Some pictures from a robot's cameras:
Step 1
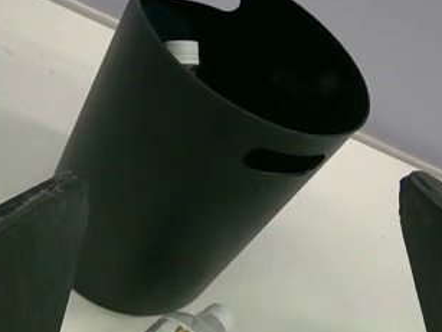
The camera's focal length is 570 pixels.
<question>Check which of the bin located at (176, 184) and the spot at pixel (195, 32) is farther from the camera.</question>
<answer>The spot at pixel (195, 32).</answer>
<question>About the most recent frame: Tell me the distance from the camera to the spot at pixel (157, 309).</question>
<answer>0.501 m.</answer>
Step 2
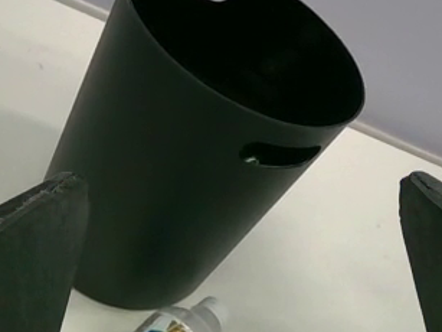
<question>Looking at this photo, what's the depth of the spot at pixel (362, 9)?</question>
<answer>0.767 m.</answer>
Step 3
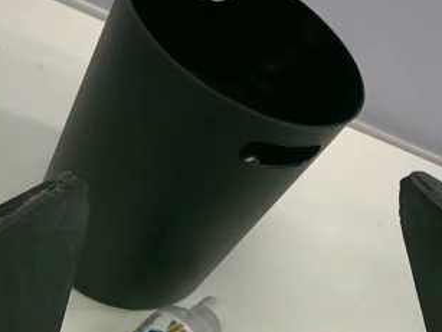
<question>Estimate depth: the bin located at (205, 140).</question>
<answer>0.346 m.</answer>
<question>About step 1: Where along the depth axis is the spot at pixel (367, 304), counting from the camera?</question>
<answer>0.646 m.</answer>
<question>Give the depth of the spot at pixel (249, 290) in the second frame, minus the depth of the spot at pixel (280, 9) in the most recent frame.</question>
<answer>0.100 m.</answer>
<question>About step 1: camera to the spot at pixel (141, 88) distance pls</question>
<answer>0.359 m.</answer>
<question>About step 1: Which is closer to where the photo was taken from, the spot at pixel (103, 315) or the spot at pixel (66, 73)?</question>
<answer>The spot at pixel (103, 315).</answer>
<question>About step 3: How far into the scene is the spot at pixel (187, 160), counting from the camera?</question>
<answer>0.361 m.</answer>
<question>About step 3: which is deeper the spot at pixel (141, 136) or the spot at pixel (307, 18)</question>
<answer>The spot at pixel (307, 18).</answer>
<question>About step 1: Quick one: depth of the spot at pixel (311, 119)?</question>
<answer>0.472 m.</answer>
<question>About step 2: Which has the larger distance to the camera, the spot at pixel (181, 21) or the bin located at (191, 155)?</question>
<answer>The spot at pixel (181, 21).</answer>
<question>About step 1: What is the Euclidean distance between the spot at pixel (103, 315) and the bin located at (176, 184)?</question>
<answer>0.169 m.</answer>
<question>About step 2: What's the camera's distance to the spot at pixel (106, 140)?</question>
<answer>0.389 m.</answer>
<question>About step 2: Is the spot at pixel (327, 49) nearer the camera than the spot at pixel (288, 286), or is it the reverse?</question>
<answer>The spot at pixel (327, 49).</answer>
